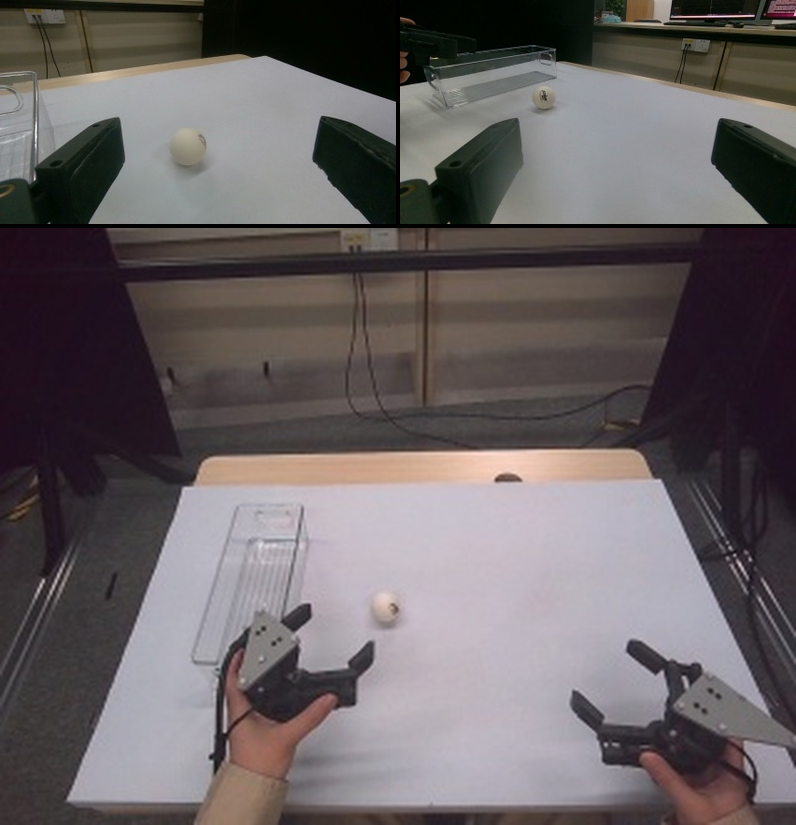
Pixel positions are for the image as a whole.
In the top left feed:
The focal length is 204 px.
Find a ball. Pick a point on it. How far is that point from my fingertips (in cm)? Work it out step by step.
Where the fingertips would meet: pixel (215, 125), depth ~ 11.4 cm
Ball: pixel (187, 146), depth ~ 20.4 cm
Forward = object depth - fingertip depth = 20.4 - 11.4 = 9.0 cm
Right of the fingertips ~ -2.0 cm
Down from the fingertips ~ 2.7 cm
Distance = sqrt(forward**2 + right**2 + down**2) = sqrt(9.0**2 + (-2.0)**2 + 2.7**2) = 9.6 cm
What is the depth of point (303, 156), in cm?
25.7
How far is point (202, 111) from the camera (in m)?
0.325
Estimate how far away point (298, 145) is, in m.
0.275
